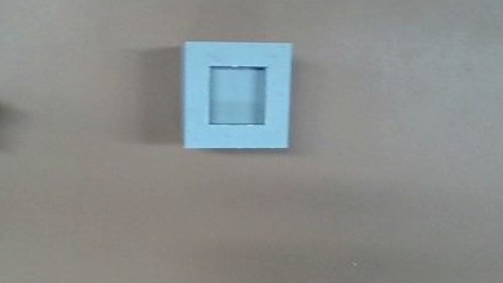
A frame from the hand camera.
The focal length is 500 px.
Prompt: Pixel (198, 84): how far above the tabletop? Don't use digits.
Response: Eight centimetres.

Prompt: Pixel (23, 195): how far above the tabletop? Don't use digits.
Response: Zero centimetres.

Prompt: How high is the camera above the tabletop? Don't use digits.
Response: Fifty centimetres.

